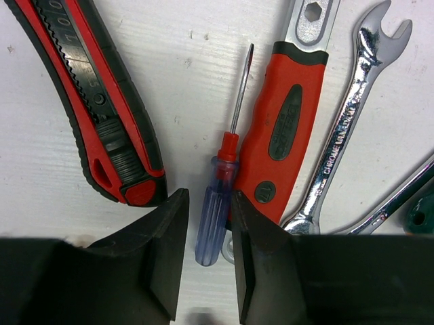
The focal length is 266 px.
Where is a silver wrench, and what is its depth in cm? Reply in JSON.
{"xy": [345, 128], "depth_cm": 15.7}
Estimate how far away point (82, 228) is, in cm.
15.8
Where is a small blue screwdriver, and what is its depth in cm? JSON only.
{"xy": [216, 203], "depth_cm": 15.1}
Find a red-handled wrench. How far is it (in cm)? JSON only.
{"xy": [281, 128], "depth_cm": 14.0}
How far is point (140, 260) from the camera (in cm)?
6.1
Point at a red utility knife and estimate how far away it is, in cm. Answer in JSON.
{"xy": [95, 100], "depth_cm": 12.7}
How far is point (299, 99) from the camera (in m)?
0.14
